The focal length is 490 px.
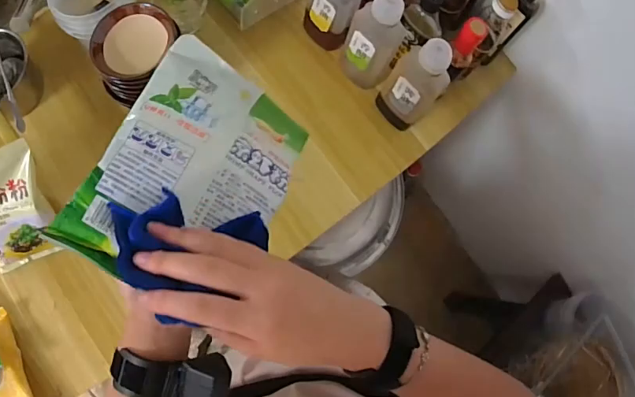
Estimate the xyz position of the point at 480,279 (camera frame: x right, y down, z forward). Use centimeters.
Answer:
(51.1, 24.9, 142.6)

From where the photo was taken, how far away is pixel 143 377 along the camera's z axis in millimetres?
326

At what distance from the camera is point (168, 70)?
1.227 ft

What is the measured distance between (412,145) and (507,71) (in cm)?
26.8

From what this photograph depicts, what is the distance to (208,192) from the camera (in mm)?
350

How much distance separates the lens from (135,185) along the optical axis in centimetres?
32.3

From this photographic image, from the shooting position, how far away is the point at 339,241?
1.172 metres

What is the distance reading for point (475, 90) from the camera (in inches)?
32.23

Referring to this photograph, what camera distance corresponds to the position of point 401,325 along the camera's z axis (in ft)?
1.117

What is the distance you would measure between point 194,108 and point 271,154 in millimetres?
72

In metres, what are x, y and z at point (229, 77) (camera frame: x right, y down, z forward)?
(-0.075, -0.104, 0.406)

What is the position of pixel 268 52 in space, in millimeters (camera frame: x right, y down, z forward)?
(-76, -239, 771)

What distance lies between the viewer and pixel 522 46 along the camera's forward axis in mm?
793

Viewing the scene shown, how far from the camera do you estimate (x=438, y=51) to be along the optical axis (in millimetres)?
578
